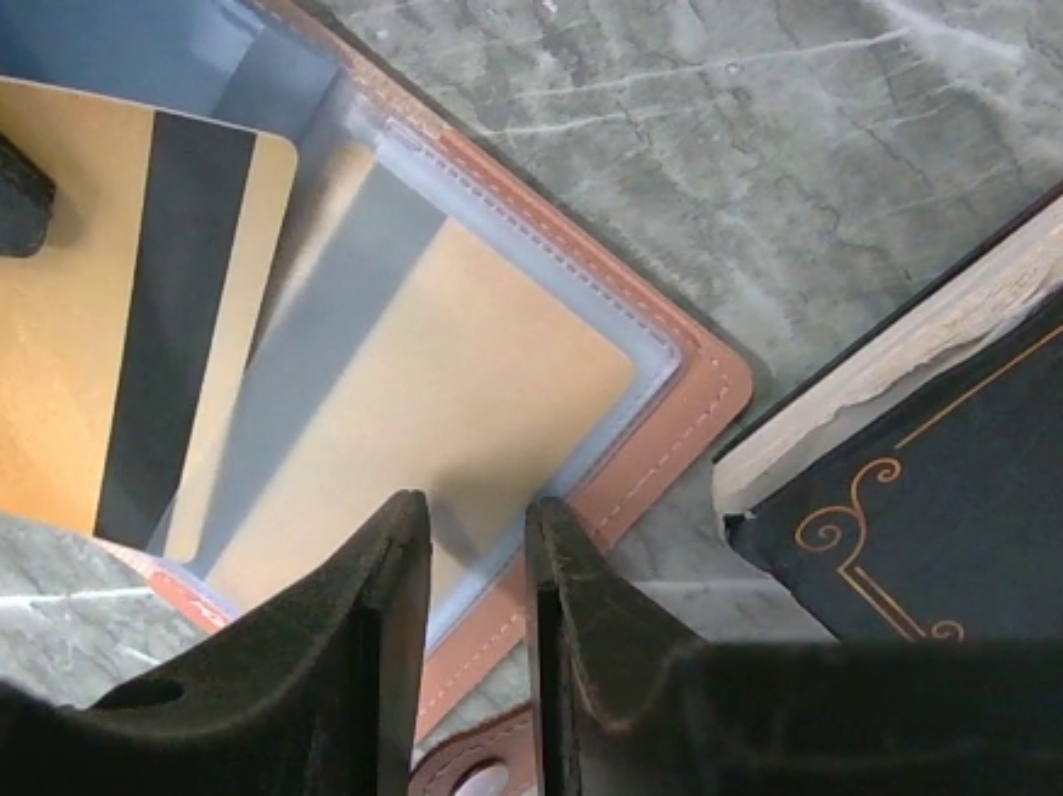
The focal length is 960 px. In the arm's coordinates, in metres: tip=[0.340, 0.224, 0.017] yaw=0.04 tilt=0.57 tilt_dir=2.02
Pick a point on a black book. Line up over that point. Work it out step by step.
Black book: at (1032, 456)
Spot straight below the gripper: (502, 485)
Gap right in the picture ≈ 0.072 m
Gap up in the picture ≈ 0.020 m
Picture right, in the arm's axes = (cos(yaw), sin(yaw)) = (cos(0.04), sin(0.04)) = (0.999, 0.040)
Picture up, in the arm's axes = (-sin(yaw), cos(yaw)) = (-0.040, 0.999)
Move = gap right × picture right + gap up × picture up = 0.072 × (0.999, 0.040) + 0.020 × (-0.040, 0.999) = (0.071, 0.023) m
Target = tip + move = (0.340, 0.224) + (0.071, 0.023) = (0.411, 0.247) m
Distance to move = √(0.071² + 0.023²) = 0.075 m
Lined up already (within 0.02 m)? 0.075 ≥ 0.02, so no
